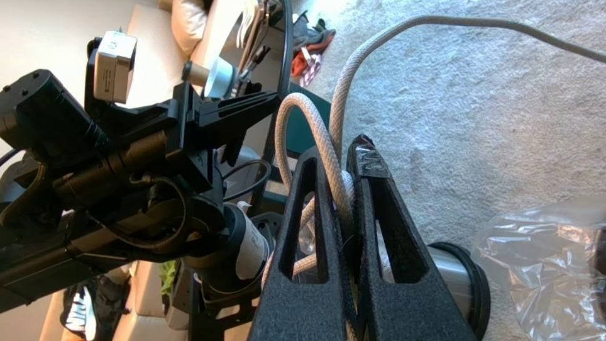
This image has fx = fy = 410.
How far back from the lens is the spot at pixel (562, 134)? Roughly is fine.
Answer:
69 centimeters
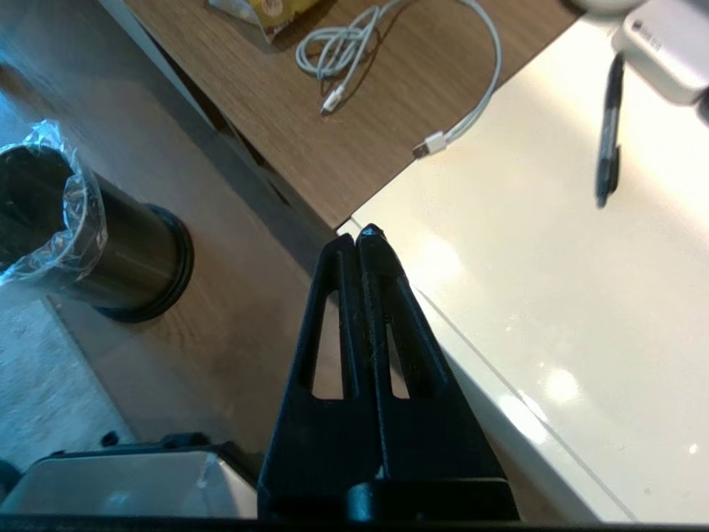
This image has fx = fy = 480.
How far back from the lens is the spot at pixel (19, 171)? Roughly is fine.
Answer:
65 centimeters
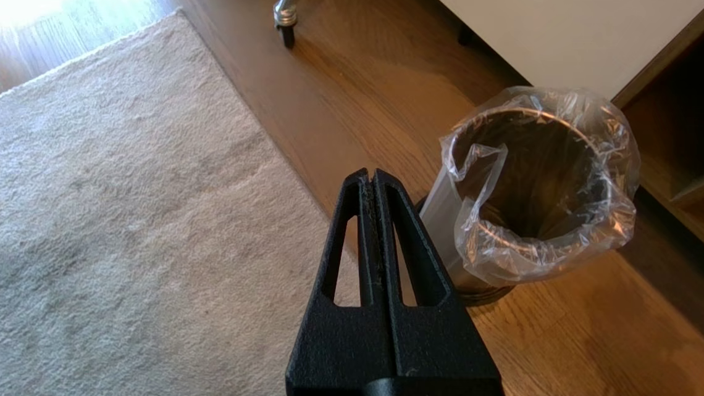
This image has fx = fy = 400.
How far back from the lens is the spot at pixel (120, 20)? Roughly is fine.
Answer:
100 centimeters
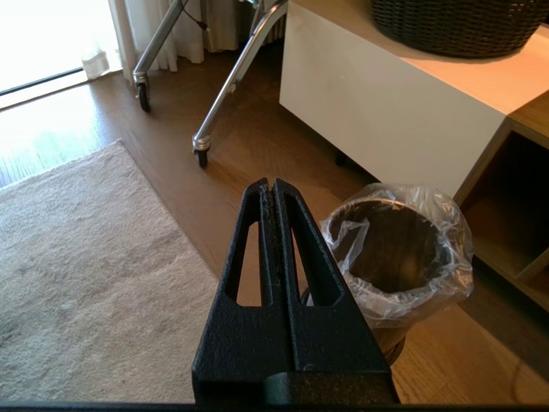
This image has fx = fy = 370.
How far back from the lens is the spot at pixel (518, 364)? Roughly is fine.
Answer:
81 centimeters
